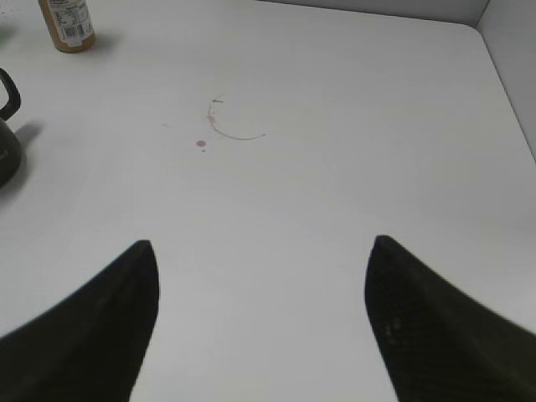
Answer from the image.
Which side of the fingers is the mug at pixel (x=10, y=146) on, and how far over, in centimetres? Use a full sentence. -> The left/right gap between the gripper fingers and the mug at pixel (x=10, y=146) measures 22.8 centimetres to the left.
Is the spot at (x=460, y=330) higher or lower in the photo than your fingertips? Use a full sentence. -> In the photo, the spot at (x=460, y=330) appears lower than the fingertips.
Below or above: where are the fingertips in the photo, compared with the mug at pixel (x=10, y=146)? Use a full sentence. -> In the photo, the fingertips are below the mug at pixel (x=10, y=146).
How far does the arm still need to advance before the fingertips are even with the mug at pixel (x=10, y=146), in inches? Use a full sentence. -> Looking down the gripper's axis, the fingertips are behind the mug at pixel (x=10, y=146) by 10.5 inches.
